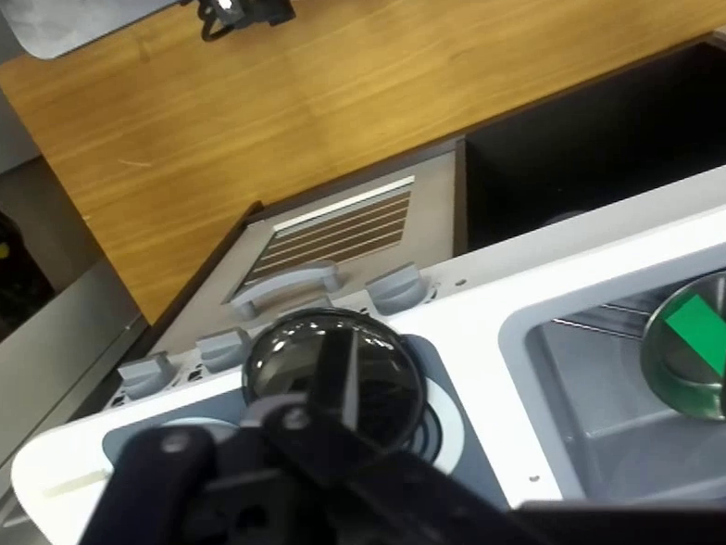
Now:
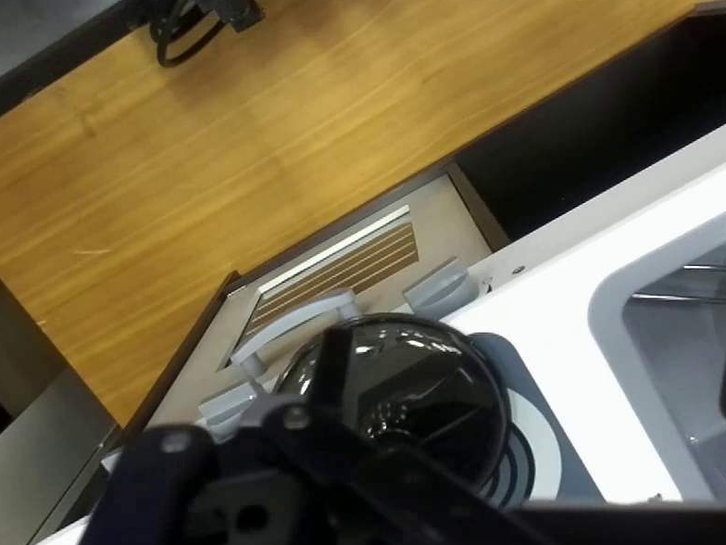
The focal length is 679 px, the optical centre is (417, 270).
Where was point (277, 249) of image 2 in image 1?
[298, 188]
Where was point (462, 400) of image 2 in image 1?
[390, 381]
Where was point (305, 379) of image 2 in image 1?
[278, 342]
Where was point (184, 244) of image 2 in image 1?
[217, 170]
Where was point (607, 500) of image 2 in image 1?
[497, 475]
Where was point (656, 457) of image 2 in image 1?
[538, 447]
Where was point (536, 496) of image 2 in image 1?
[440, 462]
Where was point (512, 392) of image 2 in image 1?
[430, 381]
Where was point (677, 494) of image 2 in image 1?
[552, 477]
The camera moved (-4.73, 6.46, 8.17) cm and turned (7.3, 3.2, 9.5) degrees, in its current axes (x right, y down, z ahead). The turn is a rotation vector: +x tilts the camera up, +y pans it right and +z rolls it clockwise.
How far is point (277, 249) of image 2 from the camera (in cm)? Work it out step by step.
Match in image 1: (298, 188)
Lens distortion: small
With the camera's turn undone = (298, 188) rotated by (-7.3, -3.2, -9.5) degrees = (254, 298)
Disparity in y = 298 - 249 = 49 px
Pixels from centre = 298 - 270 = 28 px
Depth = (focal length * move down - pixels from centre * move ahead) / disparity = (679 * 6.46 - 28 * 8.17) / 49 = (4386.34 - 228.76) / 49 = 4157.58 / 49 = 84.8 cm
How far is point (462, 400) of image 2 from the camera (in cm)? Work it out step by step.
Match in image 1: (390, 381)
Lens distortion: small
With the camera's turn undone = (390, 381) rotated by (-7.3, -3.2, -9.5) degrees = (377, 479)
Disparity in x = 377 - 462 = -85 px
Pixels from centre = 377 - 417 = -40 px
Depth = (focal length * move right - pixels from centre * move ahead) / disparity = (679 * (-4.73) - (-40) * 8.17) / (-85) = (-3211.67 - (-326.8)) / (-85) = -2884.87 / (-85) = 33.9 cm
